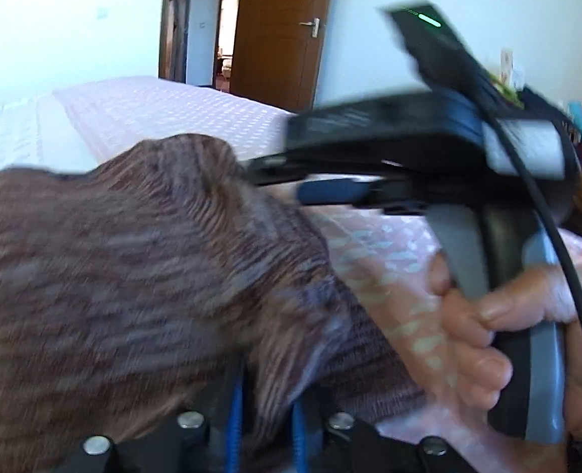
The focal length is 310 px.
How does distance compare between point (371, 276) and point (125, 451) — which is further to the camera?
point (371, 276)

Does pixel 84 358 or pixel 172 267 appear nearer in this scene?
pixel 84 358

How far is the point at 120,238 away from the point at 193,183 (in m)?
0.061

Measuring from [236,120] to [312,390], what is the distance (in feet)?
1.553

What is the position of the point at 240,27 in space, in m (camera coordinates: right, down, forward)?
(-0.385, -1.877, 2.262)

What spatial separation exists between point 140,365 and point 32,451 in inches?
2.38

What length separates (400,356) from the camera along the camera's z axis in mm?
162

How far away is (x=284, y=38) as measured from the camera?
203.5 centimetres

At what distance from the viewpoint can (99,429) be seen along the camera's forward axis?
0.081m

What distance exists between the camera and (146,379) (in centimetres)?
10.1

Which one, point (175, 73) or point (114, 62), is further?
point (175, 73)

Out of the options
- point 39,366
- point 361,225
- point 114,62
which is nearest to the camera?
point 39,366

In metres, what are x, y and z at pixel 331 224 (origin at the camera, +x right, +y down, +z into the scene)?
(0.034, -0.011, 0.257)

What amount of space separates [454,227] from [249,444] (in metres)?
0.117

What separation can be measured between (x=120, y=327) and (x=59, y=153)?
1.156 feet

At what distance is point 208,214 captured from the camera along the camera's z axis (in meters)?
0.176

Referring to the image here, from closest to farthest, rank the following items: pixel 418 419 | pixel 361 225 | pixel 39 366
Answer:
pixel 39 366
pixel 418 419
pixel 361 225

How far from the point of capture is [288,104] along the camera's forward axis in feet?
7.406

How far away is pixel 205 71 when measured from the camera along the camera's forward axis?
12.058 ft

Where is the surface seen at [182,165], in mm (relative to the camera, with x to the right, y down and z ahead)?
(-71, -49, 195)

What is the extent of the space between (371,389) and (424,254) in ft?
0.497

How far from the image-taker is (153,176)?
18.8 centimetres

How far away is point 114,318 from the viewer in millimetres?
114
